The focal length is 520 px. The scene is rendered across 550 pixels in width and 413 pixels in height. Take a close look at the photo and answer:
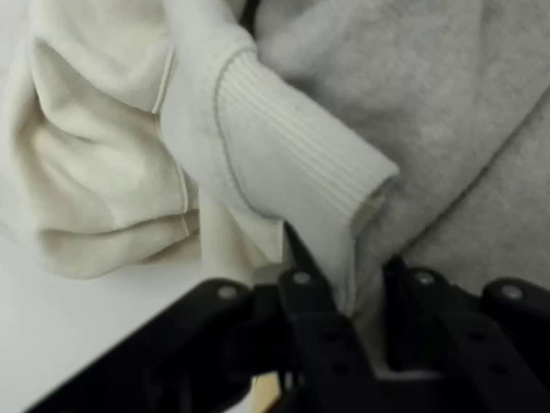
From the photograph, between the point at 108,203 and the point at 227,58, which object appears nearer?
the point at 227,58

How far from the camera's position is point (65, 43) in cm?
26.6

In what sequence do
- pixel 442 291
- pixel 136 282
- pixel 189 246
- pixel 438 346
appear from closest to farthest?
pixel 438 346, pixel 442 291, pixel 189 246, pixel 136 282

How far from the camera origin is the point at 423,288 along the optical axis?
127 mm

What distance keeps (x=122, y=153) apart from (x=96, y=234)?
7.1 centimetres

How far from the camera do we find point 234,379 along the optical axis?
122 mm

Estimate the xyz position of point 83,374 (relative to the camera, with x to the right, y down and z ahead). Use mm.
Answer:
(-34, 30, 92)

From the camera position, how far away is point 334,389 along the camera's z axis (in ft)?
0.274

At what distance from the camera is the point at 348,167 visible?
0.138 m

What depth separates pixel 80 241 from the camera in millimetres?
342

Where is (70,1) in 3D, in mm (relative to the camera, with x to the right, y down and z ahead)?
(-110, -110, 272)

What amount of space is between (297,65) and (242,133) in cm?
3.0

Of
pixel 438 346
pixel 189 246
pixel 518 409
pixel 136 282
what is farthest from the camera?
pixel 136 282

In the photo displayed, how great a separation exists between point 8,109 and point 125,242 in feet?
0.374

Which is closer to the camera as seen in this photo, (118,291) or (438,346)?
(438,346)

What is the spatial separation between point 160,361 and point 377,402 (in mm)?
39

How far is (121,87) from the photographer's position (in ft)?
0.913

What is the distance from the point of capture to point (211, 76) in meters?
0.150

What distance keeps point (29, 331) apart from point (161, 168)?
0.356 meters

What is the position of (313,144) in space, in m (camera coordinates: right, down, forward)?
(0.010, -0.017, 0.141)

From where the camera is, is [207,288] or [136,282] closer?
[207,288]

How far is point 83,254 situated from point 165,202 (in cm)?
7.4

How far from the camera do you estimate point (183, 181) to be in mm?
321
